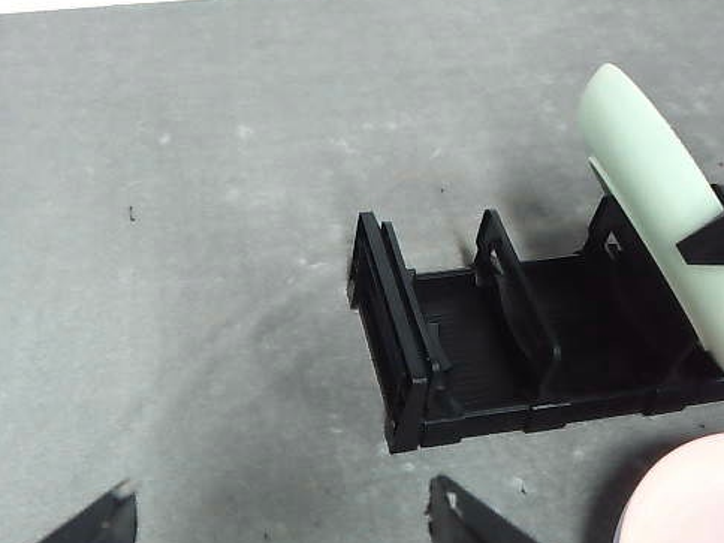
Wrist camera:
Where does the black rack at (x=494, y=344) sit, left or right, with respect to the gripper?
The black rack at (x=494, y=344)? right.
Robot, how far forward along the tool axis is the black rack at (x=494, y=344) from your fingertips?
Around 0.300 m forward.
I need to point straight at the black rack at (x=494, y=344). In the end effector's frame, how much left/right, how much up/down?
Move 0.132 m right and 0.085 m down.
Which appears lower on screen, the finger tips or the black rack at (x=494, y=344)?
In the photo, the finger tips appear lower than the black rack at (x=494, y=344).
